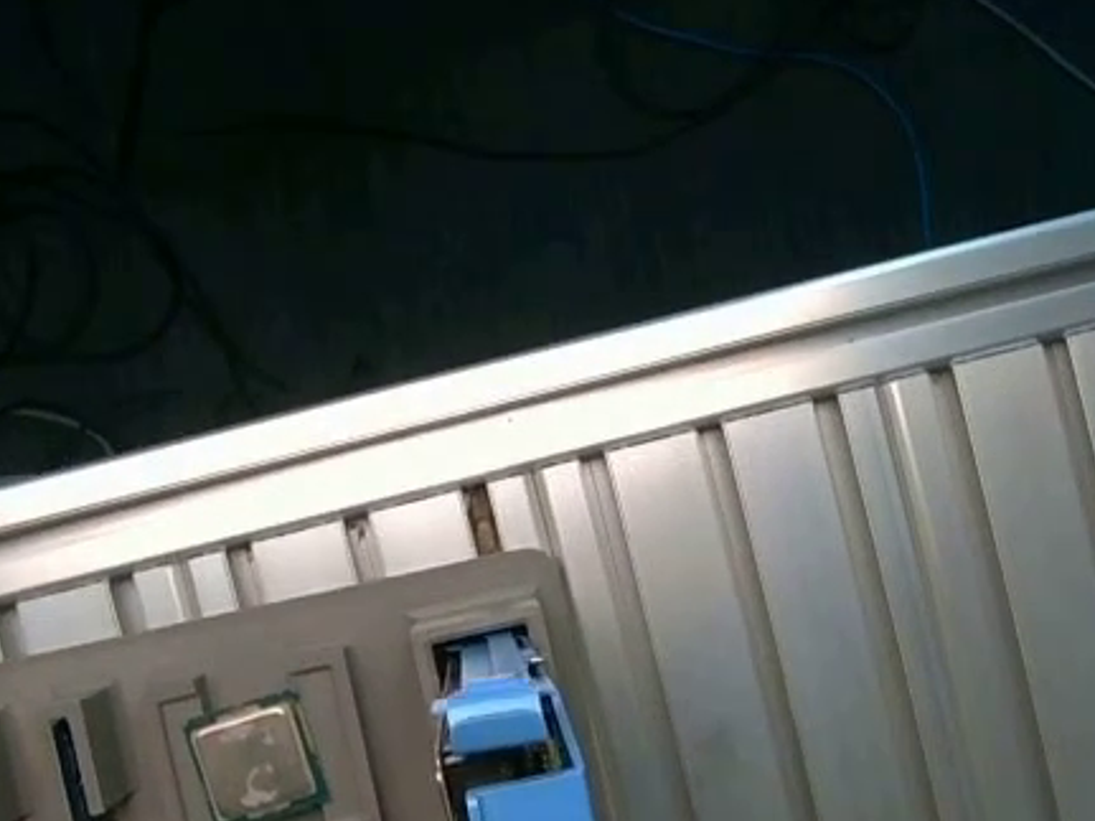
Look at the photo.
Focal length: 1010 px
How wide must the gripper open to fit around the processor chip? Tell me briefly.
=> The processor chip is roughly 36 mm across.
What's the distance from my viewpoint to the processor chip? Tell me briefly.
=> The distance between the lens and the processor chip is 310 mm.
